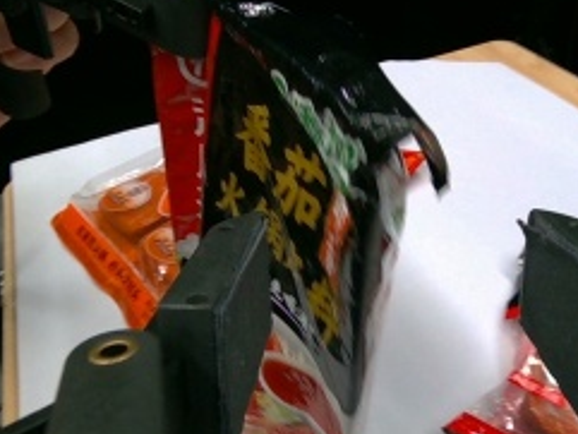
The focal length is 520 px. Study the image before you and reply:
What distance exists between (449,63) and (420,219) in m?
0.27

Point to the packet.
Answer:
[308, 188]

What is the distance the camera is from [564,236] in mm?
82

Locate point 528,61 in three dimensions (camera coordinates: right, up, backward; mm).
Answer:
(284, 185, -586)

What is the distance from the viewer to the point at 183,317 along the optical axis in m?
0.07

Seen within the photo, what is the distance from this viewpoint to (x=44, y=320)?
0.36 meters

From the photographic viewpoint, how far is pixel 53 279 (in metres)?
0.39

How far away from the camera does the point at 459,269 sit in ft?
1.14

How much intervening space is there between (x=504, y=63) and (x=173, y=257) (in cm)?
45.5

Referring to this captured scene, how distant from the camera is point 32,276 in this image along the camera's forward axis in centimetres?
39.4

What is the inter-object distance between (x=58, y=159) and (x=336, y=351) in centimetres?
43.6

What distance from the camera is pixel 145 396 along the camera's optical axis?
5.8 cm

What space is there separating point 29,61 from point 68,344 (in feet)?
0.59

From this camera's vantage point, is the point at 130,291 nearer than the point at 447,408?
No

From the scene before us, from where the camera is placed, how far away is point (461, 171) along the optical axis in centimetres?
42.6

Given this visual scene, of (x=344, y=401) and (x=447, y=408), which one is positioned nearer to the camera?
(x=344, y=401)

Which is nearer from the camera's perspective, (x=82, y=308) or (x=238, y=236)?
(x=238, y=236)

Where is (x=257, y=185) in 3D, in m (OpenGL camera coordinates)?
(-0.009, 0.009, -0.157)
